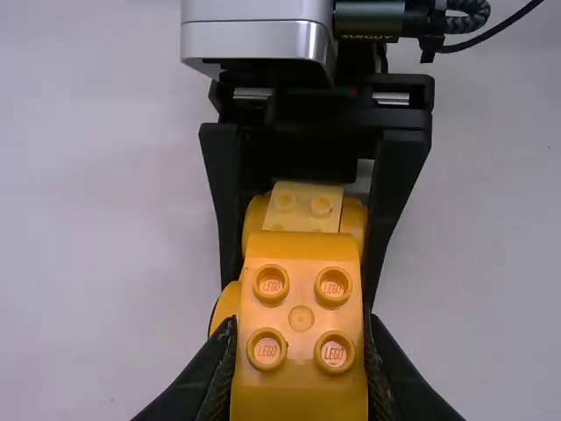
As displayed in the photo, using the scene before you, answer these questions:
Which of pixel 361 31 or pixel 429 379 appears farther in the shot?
pixel 429 379

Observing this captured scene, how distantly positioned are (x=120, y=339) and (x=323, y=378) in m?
0.119

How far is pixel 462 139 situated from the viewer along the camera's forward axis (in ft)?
0.753

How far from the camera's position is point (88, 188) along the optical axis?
0.215 meters

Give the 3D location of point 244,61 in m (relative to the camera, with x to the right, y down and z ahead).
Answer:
(-0.012, -0.042, 0.094)

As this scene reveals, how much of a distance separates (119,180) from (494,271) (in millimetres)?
225

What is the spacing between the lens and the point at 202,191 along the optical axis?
211 millimetres

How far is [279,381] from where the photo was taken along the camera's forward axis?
0.082 metres

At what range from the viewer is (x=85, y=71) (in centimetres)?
29.3

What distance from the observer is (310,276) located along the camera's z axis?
93mm

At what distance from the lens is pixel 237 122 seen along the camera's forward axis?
151mm

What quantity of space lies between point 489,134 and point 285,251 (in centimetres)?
20.3

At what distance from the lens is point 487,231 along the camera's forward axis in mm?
188

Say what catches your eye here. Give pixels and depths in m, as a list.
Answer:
- curved yellow block (301, 303): 0.090 m

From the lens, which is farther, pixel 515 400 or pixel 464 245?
pixel 464 245

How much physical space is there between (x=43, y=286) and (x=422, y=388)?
0.632ft

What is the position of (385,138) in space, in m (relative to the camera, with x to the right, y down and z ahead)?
(0.038, -0.030, 0.134)

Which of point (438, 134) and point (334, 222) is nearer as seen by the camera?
point (334, 222)
